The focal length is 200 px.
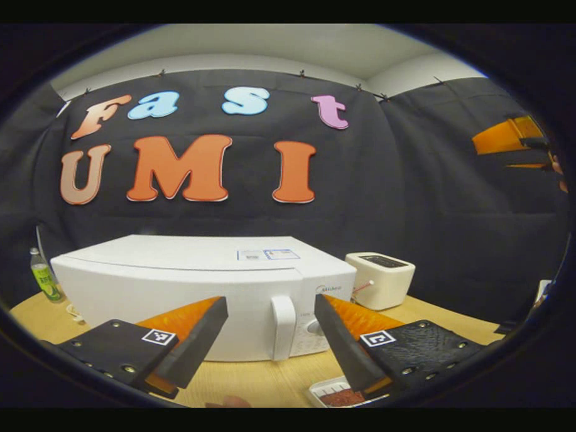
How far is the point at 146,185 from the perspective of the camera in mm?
566

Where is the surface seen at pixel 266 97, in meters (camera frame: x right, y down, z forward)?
(-0.074, -0.556, 0.693)

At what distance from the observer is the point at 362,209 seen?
0.790m

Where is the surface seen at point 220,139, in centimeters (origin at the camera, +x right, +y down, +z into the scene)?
(-23.3, -31.0, 63.6)

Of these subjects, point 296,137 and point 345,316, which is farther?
point 296,137

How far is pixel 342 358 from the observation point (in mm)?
75

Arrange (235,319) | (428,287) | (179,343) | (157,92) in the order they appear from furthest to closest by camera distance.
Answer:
(428,287) > (157,92) > (235,319) > (179,343)

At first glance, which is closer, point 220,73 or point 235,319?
point 235,319

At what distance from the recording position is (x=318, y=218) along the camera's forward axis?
74.3 centimetres

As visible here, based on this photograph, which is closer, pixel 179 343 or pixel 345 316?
pixel 179 343

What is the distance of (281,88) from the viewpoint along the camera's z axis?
712mm

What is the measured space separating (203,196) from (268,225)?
0.249 meters

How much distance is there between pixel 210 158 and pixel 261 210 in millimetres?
273

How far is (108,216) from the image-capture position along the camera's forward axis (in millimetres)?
526

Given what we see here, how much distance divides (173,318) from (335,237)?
2.355 ft

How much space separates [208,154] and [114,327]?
0.675 m

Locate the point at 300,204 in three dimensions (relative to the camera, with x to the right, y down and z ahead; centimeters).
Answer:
(4.6, -4.8, 72.4)

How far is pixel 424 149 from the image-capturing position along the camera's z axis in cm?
80.4

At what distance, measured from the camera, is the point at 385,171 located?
84.0 centimetres

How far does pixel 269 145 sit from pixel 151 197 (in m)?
0.472

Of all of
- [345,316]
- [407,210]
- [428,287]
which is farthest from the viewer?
[407,210]

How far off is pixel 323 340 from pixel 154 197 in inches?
26.55

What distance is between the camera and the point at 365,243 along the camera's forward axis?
2.614ft
